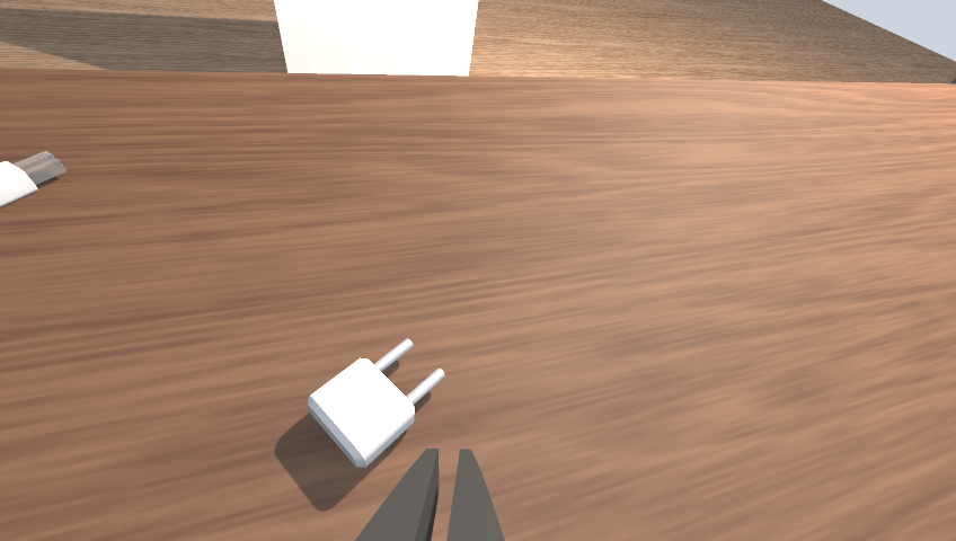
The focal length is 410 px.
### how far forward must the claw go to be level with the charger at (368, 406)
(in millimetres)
approx. 40 millimetres

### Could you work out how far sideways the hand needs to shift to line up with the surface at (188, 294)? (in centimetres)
left by 12.3 centimetres

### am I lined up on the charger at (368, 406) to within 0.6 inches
no

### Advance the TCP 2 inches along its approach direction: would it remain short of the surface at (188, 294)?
yes

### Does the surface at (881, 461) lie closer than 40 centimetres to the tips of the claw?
yes

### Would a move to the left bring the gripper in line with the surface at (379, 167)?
yes

